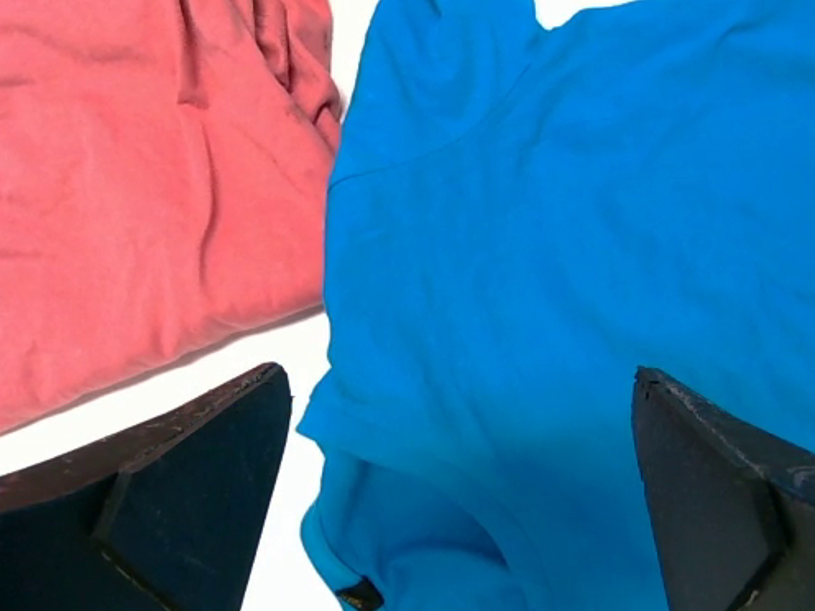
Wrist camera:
What side-to-side motion aligns the claw with the small black tag at (363, 597)?

5 cm to the left.

What is the distance that the fingertips are from the blue cloth at (740, 183)?

Approx. 21 cm.

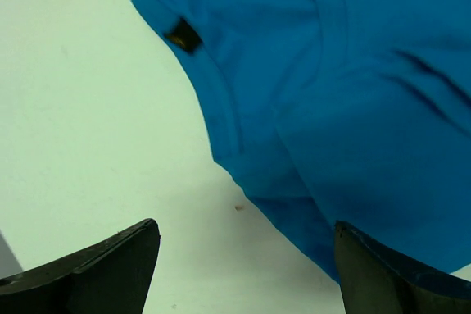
What side-to-side motion aligns the claw with the small black tag at (183, 36)?

4 cm to the left.

What is the distance that the fingertips are from the blue cloth at (364, 110)?

Approx. 10 cm.

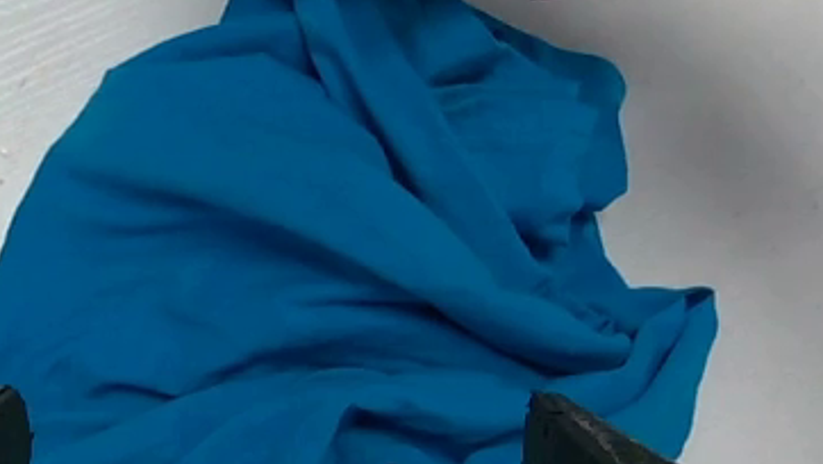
What is the distance that the fingertips are from the blue cloth at (303, 258)?

Approx. 12 cm.

